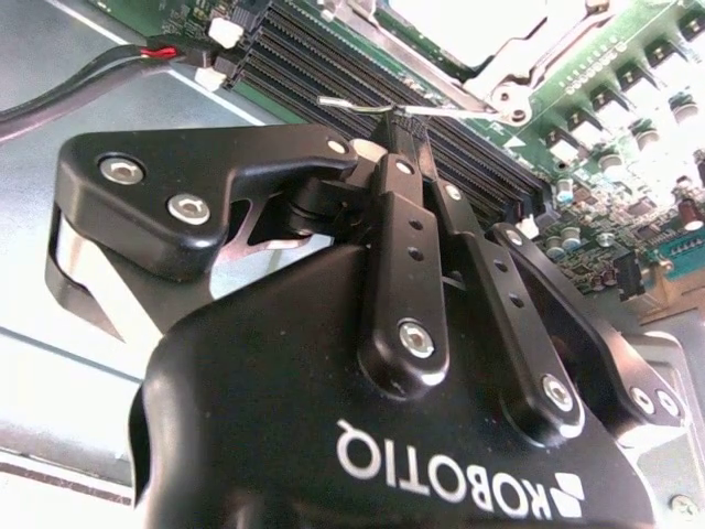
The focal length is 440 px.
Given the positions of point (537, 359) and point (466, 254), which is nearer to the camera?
point (537, 359)

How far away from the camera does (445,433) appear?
0.060m

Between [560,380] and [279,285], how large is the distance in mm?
47

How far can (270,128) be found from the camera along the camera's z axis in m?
0.101

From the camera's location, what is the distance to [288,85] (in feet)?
0.571

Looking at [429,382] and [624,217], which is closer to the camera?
[429,382]

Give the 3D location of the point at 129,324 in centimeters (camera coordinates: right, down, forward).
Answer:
(-3.4, 0.9, 6.8)

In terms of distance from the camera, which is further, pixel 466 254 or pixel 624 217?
pixel 624 217

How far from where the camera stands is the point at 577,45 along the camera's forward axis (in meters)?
0.139

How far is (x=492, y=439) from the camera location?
0.063 m

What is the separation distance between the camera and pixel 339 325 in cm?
6.7

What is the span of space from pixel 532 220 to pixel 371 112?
3.24 inches

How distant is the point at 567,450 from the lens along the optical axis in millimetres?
67

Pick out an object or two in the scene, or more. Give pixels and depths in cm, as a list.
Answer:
- thin locking lever (350, 105): 17.4 cm
- cpu cover (529, 45): 14.0 cm

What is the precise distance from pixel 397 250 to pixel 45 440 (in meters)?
0.094

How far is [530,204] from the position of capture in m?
0.191

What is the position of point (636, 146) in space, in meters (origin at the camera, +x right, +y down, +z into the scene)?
(0.109, -0.045, 0.167)

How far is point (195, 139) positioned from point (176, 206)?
0.071 feet
